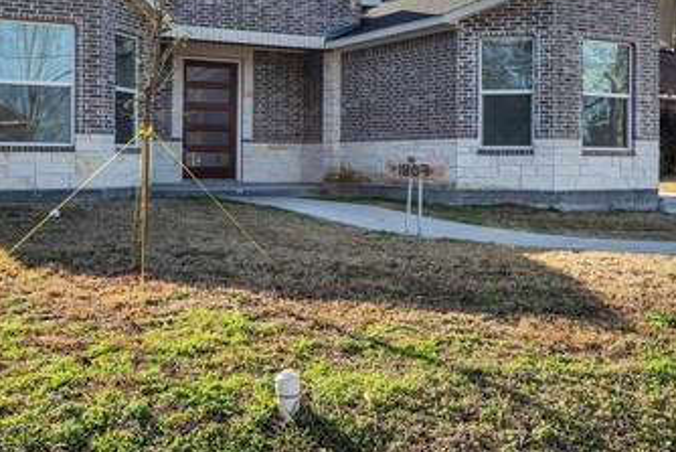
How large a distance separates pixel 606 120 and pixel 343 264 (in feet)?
24.8

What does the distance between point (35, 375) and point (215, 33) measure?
34.2 ft

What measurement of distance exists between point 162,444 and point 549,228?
25.7 ft

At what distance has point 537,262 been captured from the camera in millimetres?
7575

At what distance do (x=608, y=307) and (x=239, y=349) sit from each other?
2962 mm

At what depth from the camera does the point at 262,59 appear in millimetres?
14950

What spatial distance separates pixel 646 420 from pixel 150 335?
10.00 feet

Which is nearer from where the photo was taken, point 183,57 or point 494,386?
point 494,386

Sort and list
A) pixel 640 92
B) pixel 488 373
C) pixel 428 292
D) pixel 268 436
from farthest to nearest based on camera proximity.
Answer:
pixel 640 92 > pixel 428 292 > pixel 488 373 > pixel 268 436

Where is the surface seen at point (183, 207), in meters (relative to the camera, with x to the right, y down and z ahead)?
(-2.24, -0.28, 11.18)

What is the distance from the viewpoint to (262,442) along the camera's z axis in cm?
389

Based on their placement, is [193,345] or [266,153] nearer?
[193,345]

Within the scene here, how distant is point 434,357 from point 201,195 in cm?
887

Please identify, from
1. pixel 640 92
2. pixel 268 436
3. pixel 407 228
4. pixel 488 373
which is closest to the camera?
pixel 268 436

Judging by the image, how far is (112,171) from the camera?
38.5 ft

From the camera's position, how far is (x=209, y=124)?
1475 cm

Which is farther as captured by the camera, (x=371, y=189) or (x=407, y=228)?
(x=371, y=189)

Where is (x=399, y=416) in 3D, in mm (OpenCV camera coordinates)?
(329, 999, 4165)

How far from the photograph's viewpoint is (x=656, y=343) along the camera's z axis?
207 inches

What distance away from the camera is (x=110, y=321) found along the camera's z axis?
17.8 feet

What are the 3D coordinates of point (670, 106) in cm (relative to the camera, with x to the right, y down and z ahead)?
(1114, -400, 2519)

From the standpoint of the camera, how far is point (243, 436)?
3922 mm

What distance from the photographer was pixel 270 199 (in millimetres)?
13349
